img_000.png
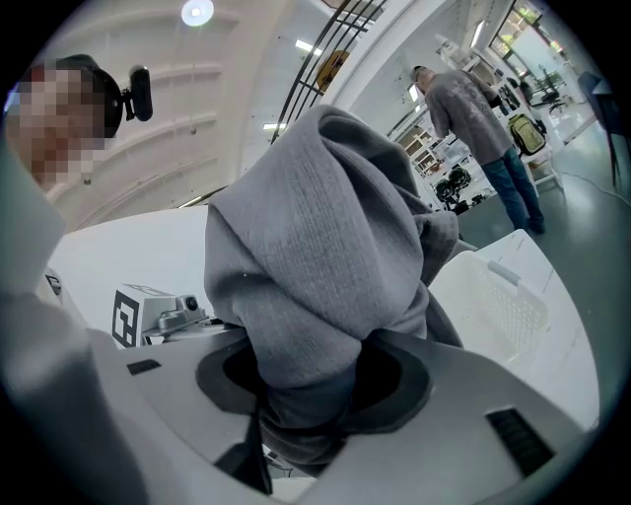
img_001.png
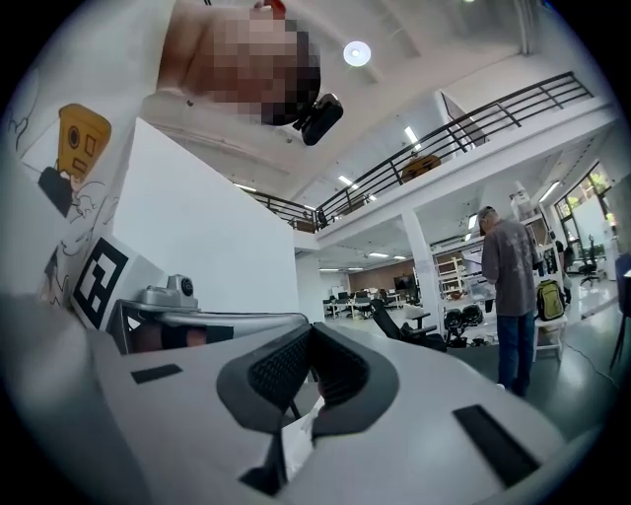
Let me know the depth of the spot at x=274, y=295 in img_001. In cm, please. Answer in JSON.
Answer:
{"result_cm": 137}
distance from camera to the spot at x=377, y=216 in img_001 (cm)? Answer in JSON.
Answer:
{"result_cm": 282}
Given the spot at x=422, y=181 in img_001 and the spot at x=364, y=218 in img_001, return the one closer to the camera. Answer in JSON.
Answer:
{"result": "spot at x=422, y=181 in img_001"}
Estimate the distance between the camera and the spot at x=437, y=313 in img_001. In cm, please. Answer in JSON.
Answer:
{"result_cm": 181}
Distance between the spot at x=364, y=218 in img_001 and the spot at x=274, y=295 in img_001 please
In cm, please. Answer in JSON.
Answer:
{"result_cm": 247}
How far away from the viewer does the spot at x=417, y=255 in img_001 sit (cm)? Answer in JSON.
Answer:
{"result_cm": 219}
